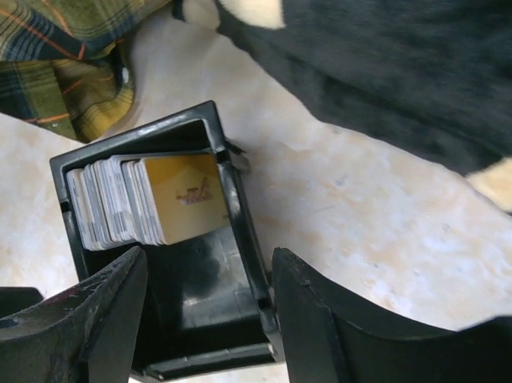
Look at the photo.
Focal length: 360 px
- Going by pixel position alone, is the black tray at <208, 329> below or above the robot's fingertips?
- In the picture, the black tray at <208, 329> is below the robot's fingertips.
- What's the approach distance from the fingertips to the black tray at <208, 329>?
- 32 mm more.
